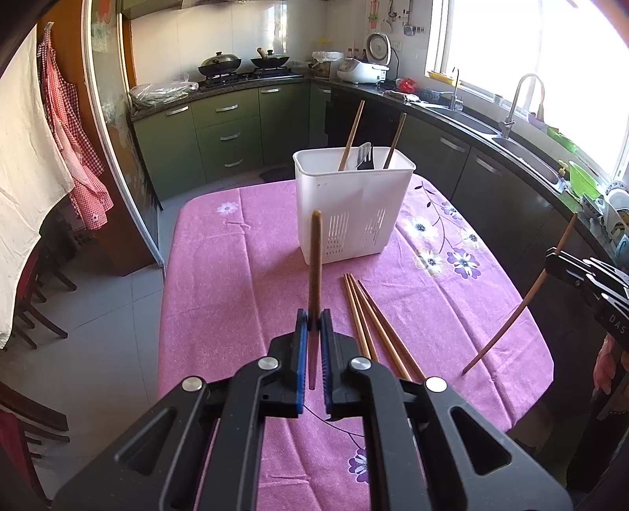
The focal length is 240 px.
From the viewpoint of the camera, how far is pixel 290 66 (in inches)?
66.34

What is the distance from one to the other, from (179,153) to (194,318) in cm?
154.9

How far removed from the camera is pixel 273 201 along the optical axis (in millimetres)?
469

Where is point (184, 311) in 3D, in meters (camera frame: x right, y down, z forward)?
(-0.181, 0.076, 0.303)

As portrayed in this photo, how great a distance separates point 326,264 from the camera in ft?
1.201

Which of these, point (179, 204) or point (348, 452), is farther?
point (179, 204)

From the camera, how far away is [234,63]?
124.4 cm

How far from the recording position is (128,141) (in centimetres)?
101.2

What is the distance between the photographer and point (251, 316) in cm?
30.4

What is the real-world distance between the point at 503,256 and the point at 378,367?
1024 mm

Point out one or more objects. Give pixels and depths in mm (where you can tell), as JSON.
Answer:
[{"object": "black fork", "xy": [365, 157], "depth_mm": 300}, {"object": "wooden chopstick", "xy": [315, 260], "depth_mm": 115}, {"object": "sink", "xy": [523, 146]}, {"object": "pink floral tablecloth", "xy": [236, 283], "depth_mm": 338}, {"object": "white slotted utensil holder", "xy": [350, 204], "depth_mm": 283}]

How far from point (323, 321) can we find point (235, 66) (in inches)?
75.36

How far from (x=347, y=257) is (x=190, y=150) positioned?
1.570m

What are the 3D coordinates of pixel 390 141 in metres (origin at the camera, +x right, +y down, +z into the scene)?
(0.403, -0.595, 1.096)

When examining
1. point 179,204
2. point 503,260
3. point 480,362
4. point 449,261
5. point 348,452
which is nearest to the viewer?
point 348,452

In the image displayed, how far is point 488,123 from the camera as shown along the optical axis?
965 millimetres

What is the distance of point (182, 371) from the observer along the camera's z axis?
24.6 cm

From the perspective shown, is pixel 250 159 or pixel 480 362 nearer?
pixel 480 362
